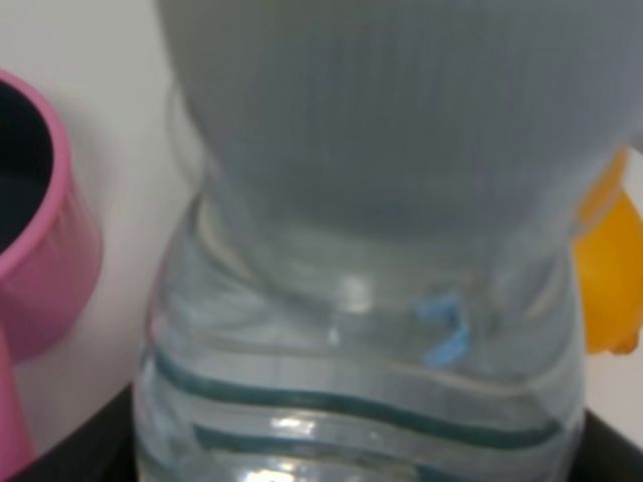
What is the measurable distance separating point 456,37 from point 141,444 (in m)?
0.233

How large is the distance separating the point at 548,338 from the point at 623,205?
0.050 m

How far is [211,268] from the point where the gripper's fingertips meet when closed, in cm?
11.2

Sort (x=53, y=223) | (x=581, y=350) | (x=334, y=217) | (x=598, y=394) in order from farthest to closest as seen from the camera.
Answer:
(x=334, y=217) > (x=581, y=350) > (x=53, y=223) > (x=598, y=394)

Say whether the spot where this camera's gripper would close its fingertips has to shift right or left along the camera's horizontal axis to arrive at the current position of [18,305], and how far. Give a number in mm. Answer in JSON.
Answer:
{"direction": "left", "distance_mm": 87}

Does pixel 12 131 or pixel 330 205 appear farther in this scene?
pixel 330 205

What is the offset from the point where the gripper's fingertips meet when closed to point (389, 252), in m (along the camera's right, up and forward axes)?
(0.024, 0.025, 0.130)

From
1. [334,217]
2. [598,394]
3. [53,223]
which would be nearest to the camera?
[598,394]

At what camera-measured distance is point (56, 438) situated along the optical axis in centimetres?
8.5

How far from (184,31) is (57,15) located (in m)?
0.060

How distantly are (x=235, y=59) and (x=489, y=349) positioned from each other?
0.571 feet

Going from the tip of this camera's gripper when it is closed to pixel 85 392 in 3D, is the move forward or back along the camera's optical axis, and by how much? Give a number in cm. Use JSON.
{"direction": "back", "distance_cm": 2.2}

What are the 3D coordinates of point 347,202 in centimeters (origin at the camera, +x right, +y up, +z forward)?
(1.0, 1.7, 26.9)

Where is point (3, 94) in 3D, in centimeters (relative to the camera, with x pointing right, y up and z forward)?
(-9.5, 4.4, 18.3)

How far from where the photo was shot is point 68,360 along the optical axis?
0.662 feet

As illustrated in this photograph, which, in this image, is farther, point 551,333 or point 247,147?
point 247,147

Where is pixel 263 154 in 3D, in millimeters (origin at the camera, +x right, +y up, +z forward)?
(-27, 39, 272)

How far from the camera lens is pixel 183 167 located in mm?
253

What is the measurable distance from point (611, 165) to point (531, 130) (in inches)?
1.55

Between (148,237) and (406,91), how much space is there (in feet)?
0.446

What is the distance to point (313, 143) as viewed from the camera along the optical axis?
27.8cm

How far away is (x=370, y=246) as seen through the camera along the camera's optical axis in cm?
25.2

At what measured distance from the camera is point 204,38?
0.954 feet

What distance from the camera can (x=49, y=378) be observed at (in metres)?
0.198

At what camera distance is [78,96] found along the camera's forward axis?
0.266 meters

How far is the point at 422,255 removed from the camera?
0.249 m
